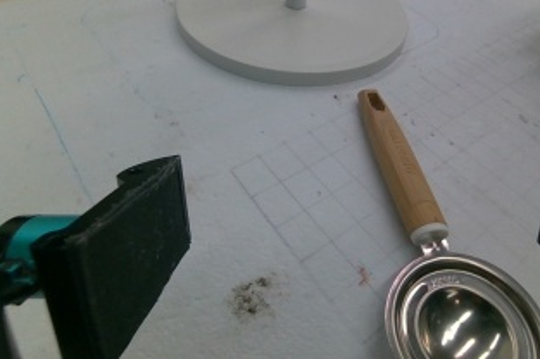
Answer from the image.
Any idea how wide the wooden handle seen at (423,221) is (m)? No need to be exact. roughly 0.02 m
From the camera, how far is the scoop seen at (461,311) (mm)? roughly 172 mm
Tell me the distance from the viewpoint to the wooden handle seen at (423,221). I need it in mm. roughly 192 mm
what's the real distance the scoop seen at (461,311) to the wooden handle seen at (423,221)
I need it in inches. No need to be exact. roughly 2 in
